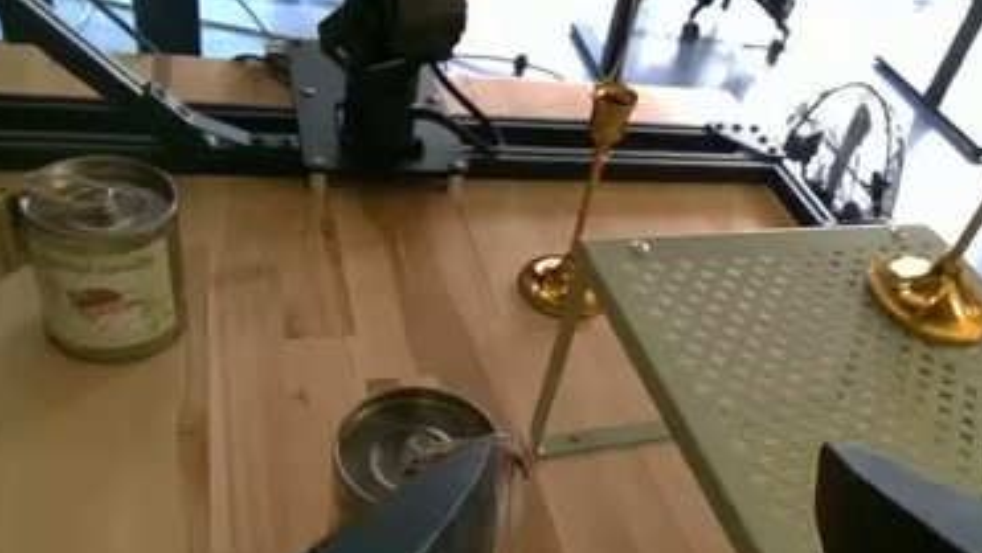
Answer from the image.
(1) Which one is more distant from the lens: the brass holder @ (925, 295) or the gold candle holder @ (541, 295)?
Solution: The gold candle holder.
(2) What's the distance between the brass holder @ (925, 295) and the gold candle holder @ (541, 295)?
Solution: 27.5 centimetres.
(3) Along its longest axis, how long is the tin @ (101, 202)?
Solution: 11.6 centimetres.
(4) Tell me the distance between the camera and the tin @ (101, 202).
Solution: 46.1 centimetres.
